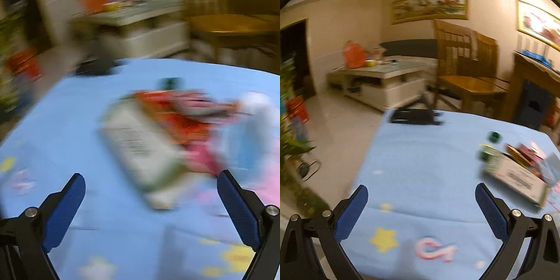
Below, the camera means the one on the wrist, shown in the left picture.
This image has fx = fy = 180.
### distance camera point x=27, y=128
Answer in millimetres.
The picture puts point x=27, y=128 at a depth of 338 mm.

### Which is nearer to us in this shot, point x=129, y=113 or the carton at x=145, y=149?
Between point x=129, y=113 and the carton at x=145, y=149, the lens is nearest to the carton at x=145, y=149.

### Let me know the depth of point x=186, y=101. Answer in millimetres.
From the lens, point x=186, y=101 is about 231 mm away.

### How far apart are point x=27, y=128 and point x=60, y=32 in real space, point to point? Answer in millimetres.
A straight line from point x=27, y=128 to point x=60, y=32 would be 3143 mm long.

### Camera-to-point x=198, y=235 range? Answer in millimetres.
The picture puts point x=198, y=235 at a depth of 154 mm.

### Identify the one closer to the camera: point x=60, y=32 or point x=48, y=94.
For point x=60, y=32 versus point x=48, y=94, closer to the camera is point x=48, y=94.

